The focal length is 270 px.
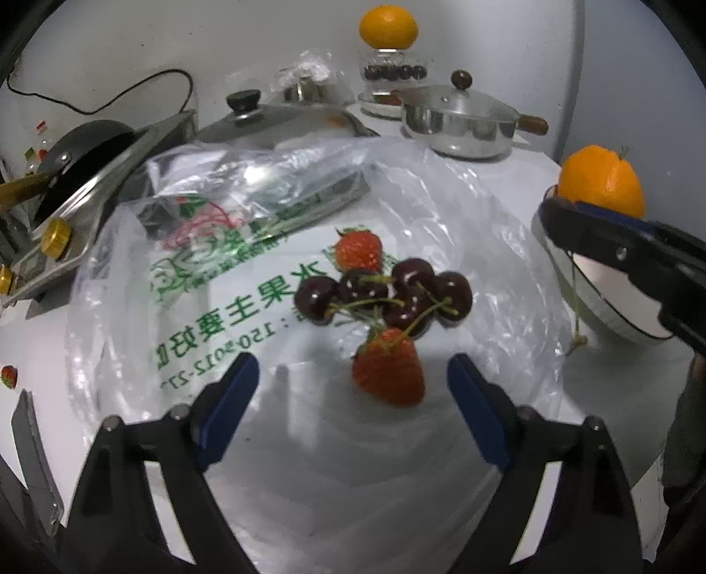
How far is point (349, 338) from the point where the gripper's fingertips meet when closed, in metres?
0.026

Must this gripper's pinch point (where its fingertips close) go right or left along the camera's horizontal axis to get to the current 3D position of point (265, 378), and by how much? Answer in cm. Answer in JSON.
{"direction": "left", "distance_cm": 4.9}

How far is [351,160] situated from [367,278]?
8.6 cm

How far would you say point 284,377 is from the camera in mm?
143

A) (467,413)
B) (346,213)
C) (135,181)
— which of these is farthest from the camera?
(346,213)

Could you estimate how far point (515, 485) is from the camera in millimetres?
43

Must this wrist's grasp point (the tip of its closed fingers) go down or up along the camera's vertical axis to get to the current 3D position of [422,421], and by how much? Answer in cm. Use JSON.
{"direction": "down", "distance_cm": 3.5}

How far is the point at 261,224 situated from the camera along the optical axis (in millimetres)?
199

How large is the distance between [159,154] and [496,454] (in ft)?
1.463

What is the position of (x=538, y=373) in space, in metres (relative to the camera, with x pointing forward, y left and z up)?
(0.118, -0.104, -0.049)

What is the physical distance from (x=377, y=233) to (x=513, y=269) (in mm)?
108

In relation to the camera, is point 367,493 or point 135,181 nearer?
point 367,493

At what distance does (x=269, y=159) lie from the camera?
17.5cm

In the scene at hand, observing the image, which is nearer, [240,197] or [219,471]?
[219,471]

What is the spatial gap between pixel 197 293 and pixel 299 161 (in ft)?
0.412

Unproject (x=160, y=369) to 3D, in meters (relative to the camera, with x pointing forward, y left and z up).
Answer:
(0.147, 0.133, -0.058)

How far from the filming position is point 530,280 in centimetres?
12.6

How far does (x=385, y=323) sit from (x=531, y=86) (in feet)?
2.520

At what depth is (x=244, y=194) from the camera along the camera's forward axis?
0.601ft

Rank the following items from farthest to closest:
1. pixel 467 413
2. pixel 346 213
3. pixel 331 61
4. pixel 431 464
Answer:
pixel 331 61, pixel 346 213, pixel 431 464, pixel 467 413

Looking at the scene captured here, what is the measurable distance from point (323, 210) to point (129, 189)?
160 millimetres

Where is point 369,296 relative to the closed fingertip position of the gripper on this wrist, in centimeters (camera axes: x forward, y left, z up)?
(1.2, -0.9, 2.9)

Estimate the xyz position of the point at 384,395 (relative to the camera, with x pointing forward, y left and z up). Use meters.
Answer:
(0.119, -0.016, -0.052)

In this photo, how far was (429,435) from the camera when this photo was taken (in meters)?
0.118

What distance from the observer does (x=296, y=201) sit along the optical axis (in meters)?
0.190

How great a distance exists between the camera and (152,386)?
0.126m

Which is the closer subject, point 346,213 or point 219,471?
point 219,471
